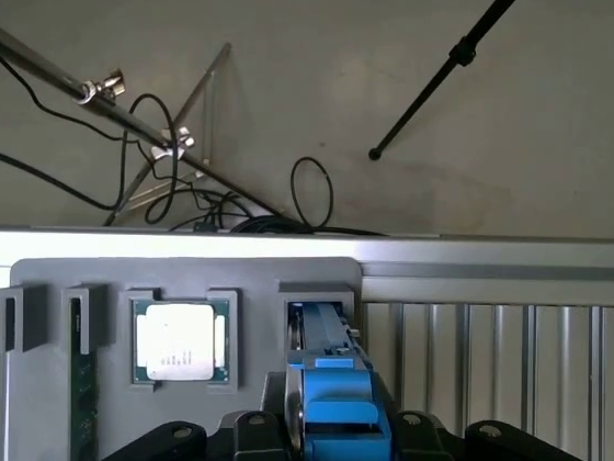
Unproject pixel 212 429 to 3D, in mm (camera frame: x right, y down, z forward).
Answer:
(-55, 116, 250)

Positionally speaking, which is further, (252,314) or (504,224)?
(504,224)

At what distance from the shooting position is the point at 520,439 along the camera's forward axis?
9.5 centimetres

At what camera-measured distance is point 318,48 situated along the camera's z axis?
1089 millimetres

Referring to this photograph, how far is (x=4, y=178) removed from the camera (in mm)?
1066

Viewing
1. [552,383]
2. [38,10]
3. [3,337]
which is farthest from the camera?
[38,10]

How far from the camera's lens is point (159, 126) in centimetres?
106.1

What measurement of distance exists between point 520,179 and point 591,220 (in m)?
0.207

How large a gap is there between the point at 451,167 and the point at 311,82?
41.1 cm

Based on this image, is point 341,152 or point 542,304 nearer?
point 542,304

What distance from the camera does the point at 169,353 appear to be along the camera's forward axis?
0.234 metres

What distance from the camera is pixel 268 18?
1085 millimetres

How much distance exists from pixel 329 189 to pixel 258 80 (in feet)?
1.082

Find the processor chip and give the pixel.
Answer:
[183, 340]

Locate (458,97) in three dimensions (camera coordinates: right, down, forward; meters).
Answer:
(0.385, -0.339, 1.099)

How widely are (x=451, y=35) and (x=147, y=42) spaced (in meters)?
0.779

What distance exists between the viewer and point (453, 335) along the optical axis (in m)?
0.261

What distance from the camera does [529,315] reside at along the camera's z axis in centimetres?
26.3

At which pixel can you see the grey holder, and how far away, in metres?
[50, 282], 0.244 metres

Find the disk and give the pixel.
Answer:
(325, 333)
